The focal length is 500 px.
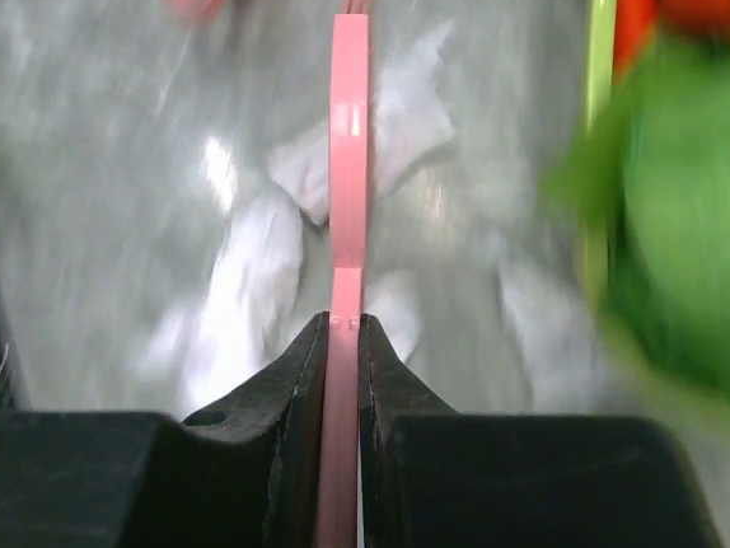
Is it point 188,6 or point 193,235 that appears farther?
point 193,235

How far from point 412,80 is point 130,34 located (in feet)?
0.518

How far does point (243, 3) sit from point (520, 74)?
154mm

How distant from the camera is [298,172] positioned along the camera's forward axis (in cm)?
26.4

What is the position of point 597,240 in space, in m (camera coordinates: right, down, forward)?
(0.080, -0.011, 0.172)

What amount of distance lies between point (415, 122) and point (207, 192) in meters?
0.116

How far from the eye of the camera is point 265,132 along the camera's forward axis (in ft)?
0.873

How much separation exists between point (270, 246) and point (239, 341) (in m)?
0.050

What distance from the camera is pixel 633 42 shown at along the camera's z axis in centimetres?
20.6

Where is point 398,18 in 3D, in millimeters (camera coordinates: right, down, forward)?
(18, -137, 264)

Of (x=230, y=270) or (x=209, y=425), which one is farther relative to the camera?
(x=230, y=270)

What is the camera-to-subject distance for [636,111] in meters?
0.140

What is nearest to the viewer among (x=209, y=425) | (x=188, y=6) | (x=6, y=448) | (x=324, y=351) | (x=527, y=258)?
(x=6, y=448)

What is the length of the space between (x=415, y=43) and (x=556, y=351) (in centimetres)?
17.7

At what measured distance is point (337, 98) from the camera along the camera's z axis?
12.1cm

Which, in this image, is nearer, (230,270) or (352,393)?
(352,393)

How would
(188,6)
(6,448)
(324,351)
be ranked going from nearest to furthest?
(6,448) < (324,351) < (188,6)

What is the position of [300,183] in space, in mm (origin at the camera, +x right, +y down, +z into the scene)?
(-34, -48, 264)

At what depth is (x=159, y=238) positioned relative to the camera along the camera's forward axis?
0.268 meters

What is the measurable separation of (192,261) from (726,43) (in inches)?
9.64

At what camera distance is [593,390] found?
254mm

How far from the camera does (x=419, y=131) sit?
0.262m

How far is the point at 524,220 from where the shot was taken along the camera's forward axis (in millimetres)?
258
